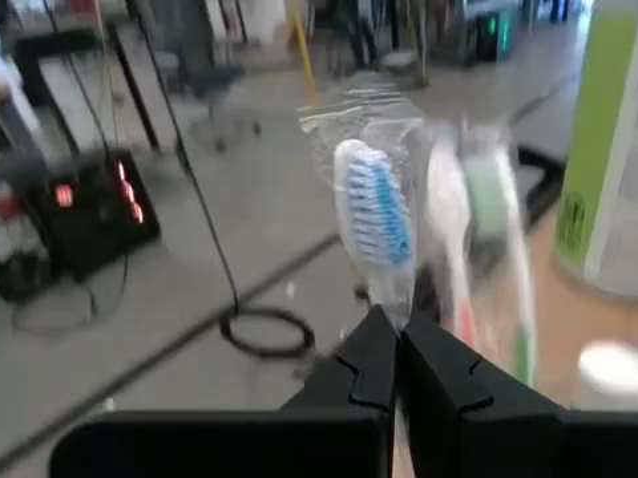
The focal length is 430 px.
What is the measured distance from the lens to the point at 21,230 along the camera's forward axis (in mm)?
2169

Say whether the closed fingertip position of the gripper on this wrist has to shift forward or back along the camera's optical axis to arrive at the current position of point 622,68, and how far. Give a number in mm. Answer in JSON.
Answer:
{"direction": "forward", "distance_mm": 117}

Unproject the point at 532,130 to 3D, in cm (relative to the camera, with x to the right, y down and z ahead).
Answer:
(138.6, -70.4, 269.7)

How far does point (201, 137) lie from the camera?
3.488m

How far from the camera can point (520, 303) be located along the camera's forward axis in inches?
5.81

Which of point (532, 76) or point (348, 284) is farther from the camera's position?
point (532, 76)

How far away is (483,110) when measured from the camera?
315.5 centimetres

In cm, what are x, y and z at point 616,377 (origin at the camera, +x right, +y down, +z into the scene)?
(9.8, 4.6, 13.4)

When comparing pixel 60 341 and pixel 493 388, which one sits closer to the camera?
pixel 493 388

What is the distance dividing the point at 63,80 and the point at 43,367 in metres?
1.823

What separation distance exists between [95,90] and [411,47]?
298.2 cm

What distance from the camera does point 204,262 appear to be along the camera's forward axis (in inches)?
78.14

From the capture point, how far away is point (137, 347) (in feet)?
5.199

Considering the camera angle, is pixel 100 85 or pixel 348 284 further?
pixel 100 85

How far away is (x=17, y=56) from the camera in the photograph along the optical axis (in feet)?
7.856

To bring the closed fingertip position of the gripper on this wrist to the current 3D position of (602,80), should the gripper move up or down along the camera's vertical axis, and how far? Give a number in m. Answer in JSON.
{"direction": "up", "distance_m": 0.114}

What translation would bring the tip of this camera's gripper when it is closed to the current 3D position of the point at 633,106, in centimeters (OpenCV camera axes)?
(15.8, -9.5, 11.9)

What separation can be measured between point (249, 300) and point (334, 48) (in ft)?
12.585

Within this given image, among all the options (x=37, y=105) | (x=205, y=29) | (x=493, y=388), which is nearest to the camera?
(x=493, y=388)

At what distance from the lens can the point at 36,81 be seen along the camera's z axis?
101.18 inches

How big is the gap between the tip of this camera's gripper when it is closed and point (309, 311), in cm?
150.1

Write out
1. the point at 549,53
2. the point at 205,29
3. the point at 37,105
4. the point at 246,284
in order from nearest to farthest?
1. the point at 246,284
2. the point at 37,105
3. the point at 205,29
4. the point at 549,53

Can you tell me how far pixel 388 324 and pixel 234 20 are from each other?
5544 millimetres

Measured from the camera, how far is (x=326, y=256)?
1.867 metres

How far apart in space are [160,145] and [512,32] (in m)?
3.583

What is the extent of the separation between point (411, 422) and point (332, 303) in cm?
153.1

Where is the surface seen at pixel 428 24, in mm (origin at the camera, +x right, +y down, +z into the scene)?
(1099, -2142, 4229)
